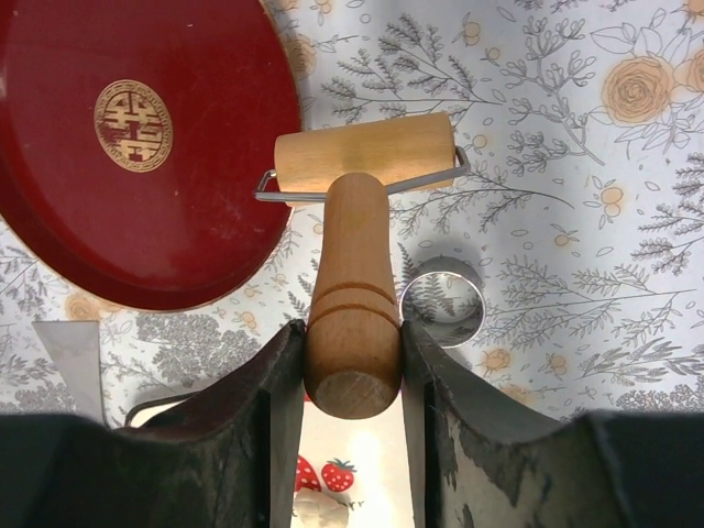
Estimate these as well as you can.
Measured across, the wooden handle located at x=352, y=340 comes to 2.5 cm.
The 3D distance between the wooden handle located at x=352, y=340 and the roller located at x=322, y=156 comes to 14.1 cm.
